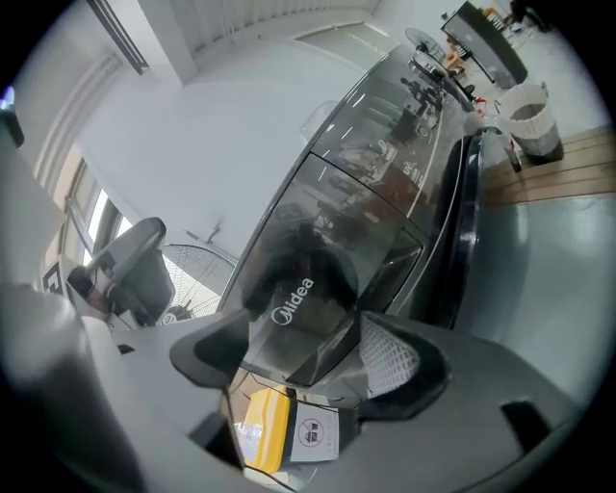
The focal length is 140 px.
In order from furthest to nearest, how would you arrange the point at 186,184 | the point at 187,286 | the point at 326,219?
the point at 186,184 → the point at 187,286 → the point at 326,219

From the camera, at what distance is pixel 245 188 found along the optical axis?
0.796 metres

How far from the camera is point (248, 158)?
2.595 ft

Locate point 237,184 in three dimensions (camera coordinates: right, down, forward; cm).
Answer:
(-42.2, -35.4, 78.7)

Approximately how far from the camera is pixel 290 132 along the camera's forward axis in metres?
0.827

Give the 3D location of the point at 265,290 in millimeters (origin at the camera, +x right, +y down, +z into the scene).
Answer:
(-24, 26, 77)

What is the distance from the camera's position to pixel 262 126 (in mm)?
795

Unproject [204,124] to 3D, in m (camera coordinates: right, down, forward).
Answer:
(-0.730, -0.841, 0.725)

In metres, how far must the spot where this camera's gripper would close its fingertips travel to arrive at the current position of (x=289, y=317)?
0.031

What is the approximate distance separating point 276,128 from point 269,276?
109.0 centimetres

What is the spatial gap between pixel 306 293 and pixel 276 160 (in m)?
0.939

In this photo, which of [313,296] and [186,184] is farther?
[186,184]

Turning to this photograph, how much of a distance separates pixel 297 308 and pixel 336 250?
39mm

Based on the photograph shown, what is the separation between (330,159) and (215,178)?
3.175 ft

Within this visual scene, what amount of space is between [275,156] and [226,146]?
33.6 cm

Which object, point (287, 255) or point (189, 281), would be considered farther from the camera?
point (189, 281)

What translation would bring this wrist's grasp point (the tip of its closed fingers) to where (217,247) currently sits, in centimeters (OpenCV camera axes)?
(-52.3, -2.7, 66.3)

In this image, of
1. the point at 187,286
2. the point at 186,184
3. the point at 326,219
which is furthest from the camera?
the point at 186,184

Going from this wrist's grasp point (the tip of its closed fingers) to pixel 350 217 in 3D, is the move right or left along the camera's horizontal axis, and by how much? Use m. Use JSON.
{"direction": "right", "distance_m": 0.030}

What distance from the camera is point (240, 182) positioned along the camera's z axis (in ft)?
2.589

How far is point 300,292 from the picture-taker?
0.077m

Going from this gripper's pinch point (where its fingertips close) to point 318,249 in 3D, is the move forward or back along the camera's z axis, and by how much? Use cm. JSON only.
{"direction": "back", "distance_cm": 3.1}

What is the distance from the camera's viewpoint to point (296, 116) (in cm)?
83.1

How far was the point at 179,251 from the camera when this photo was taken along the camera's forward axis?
730 mm

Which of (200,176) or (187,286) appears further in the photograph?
(200,176)

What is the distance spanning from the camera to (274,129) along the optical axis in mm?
810
